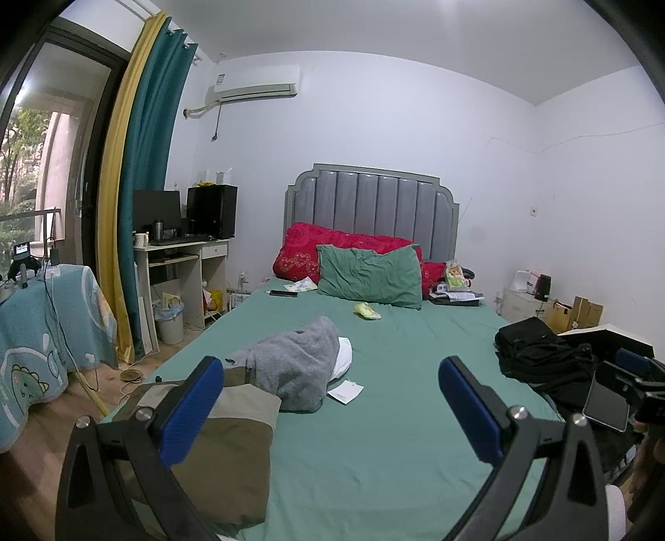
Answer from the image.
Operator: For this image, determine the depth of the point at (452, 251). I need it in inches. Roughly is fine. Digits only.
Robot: 81
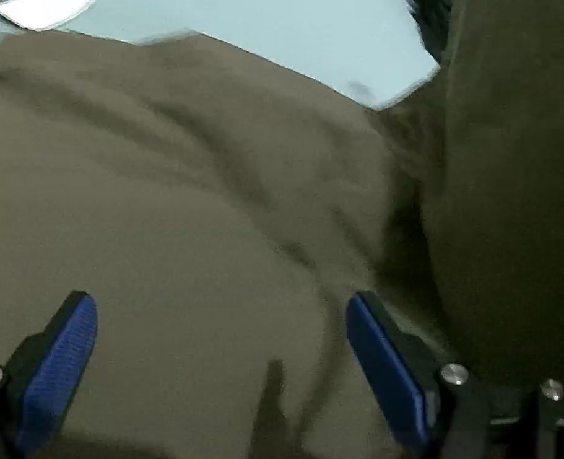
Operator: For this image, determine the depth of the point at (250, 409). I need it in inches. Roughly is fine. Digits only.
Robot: 7
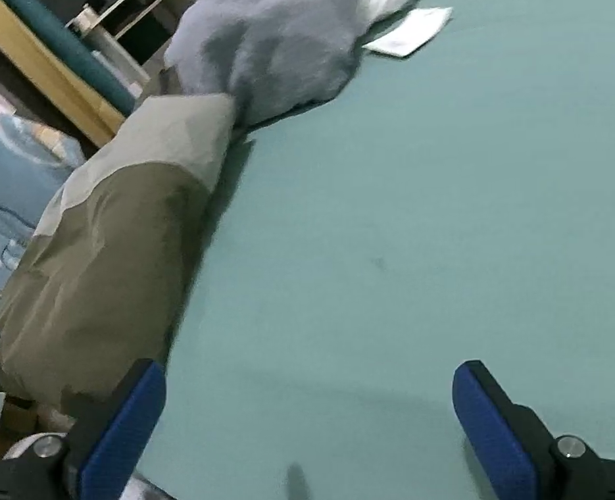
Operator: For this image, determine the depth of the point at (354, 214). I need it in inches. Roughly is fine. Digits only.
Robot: 11
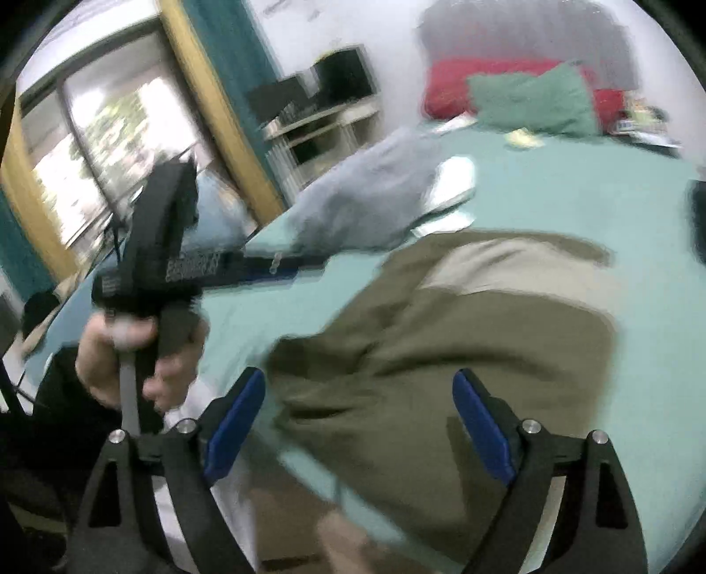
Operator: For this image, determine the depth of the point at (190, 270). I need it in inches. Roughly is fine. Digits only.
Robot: 5
